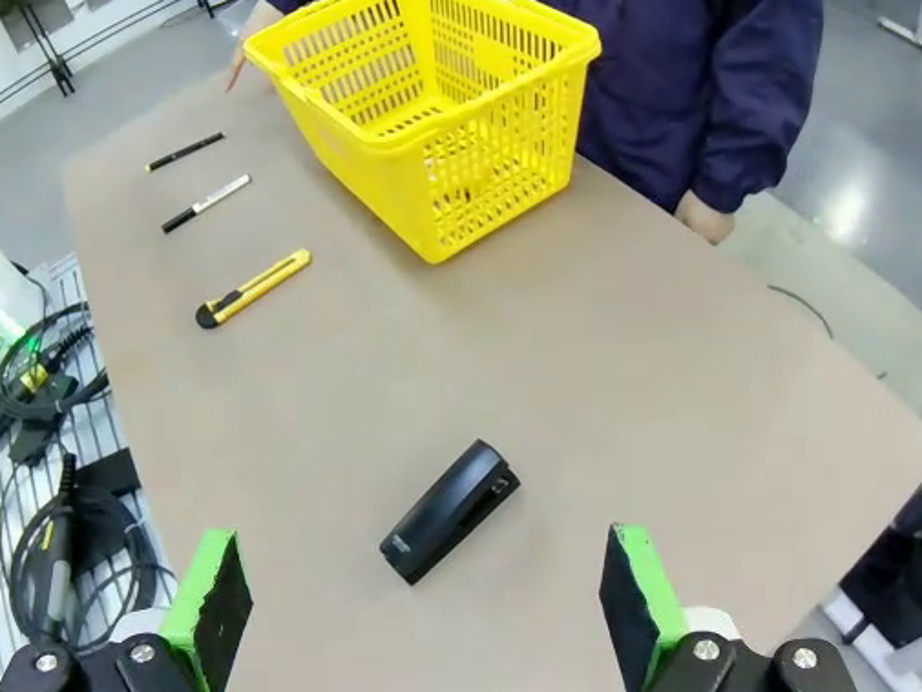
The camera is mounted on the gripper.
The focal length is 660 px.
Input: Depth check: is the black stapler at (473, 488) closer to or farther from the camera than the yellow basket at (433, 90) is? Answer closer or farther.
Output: closer
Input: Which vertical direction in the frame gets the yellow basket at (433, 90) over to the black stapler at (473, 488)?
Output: down
